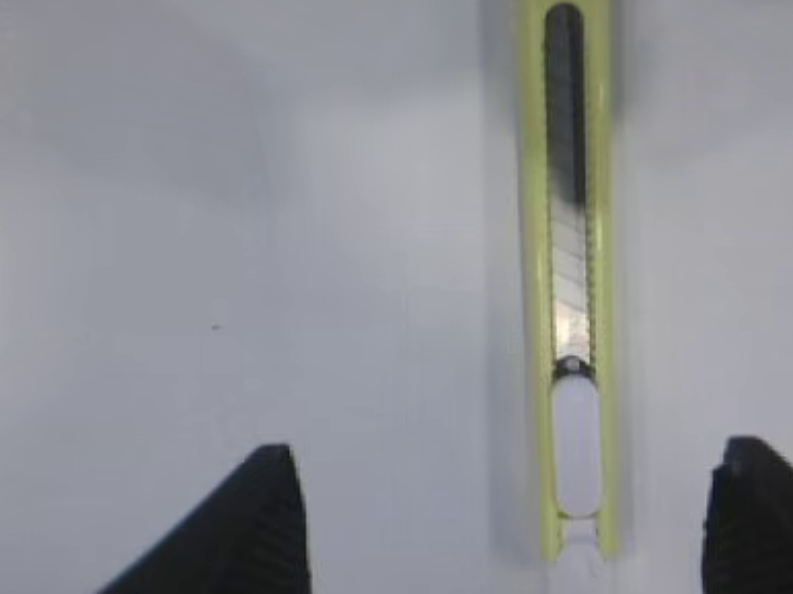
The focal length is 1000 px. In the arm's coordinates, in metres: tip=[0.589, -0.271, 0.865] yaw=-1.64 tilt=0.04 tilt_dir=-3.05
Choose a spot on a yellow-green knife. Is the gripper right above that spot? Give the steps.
Yellow-green knife: at (565, 237)
Where the gripper would land: (490, 229)
Offset right in the image ≈ 0.013 m
Offset up in the image ≈ 0.002 m
Image right, in the arm's axes = (cos(yaw), sin(yaw)) = (cos(-1.64), sin(-1.64)) = (-0.069, -0.998)
Image up, in the arm's axes = (-sin(yaw), cos(yaw)) = (0.998, -0.069)
Move = offset right × image right + offset up × image up = 0.013 × (-0.069, -0.998) + 0.002 × (0.998, -0.069) = (0.001, -0.013) m
New position = tip + move = (0.589, -0.271) + (0.001, -0.013) = (0.590, -0.284) m
Length of the move = √(0.001² + (-0.013)²) = 0.013 m
Lined up (within 0.02 m)? 0.013 < 0.02, so yes
